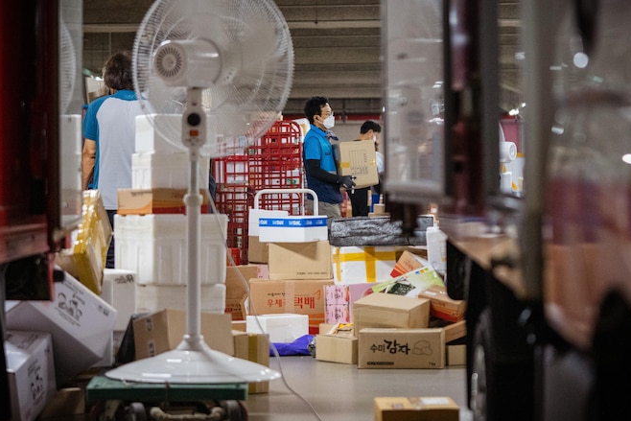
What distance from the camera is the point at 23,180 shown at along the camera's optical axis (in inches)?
152

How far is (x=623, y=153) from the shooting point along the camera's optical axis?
5.82 ft

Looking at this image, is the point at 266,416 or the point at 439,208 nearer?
the point at 439,208

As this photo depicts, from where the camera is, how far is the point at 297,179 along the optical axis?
12511 millimetres

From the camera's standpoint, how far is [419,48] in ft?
13.5

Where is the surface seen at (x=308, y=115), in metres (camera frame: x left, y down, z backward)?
(0.07, -0.91, -10.15)

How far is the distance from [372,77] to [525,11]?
24603 mm

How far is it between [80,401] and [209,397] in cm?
105

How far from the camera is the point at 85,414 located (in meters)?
5.31

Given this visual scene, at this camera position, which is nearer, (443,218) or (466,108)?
(466,108)

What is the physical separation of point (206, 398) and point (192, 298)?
509 millimetres

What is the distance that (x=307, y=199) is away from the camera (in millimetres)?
12968

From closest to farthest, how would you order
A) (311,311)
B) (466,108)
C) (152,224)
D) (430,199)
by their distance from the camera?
(466,108)
(430,199)
(152,224)
(311,311)

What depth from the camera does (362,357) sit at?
6.73 metres

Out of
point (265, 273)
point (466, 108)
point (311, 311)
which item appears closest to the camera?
point (466, 108)

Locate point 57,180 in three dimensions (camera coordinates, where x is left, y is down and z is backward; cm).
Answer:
(98, -11, -399)

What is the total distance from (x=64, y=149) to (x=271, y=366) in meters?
3.04

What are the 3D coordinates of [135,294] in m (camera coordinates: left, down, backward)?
(1.09, 0.51, -6.43)

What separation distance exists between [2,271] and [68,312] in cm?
163

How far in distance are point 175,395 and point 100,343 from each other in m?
1.09

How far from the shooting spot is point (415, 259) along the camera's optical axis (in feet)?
26.3

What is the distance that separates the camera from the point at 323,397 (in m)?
5.72

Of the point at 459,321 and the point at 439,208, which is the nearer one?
the point at 439,208
